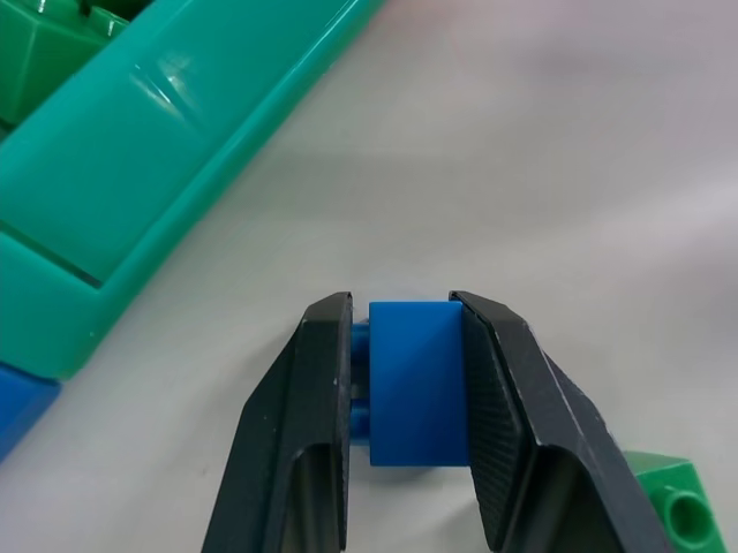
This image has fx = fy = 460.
Q: distance camera the small blue studded brick at (414,383)
Give it in millimetres. Reply in plain English.
A: Approximately 84 mm.
Q: Please report the distance between the lens and the point at (158,206). Give it in millimetres. Reply in plain English.
A: Looks like 78 mm.
Q: In three-dimensional space, how far apart are the point at (303,415) and the point at (313,330)? Give it in millimetres. Reply in plain English.
A: I'd say 18 mm.
Q: In terms of distance to the camera, which is greater: the point at (287,61) or the point at (536,431)? Reply in plain English.
A: The point at (287,61), it's more distant.
Q: Let me know the depth of the point at (277,327). Give it in millimetres. Reply in plain English.
A: Approximately 109 mm.
Q: Which one is more in the foreground, the point at (359,357) or the point at (303,415)? Reply in plain English.
A: Pretty sure it's the point at (303,415).
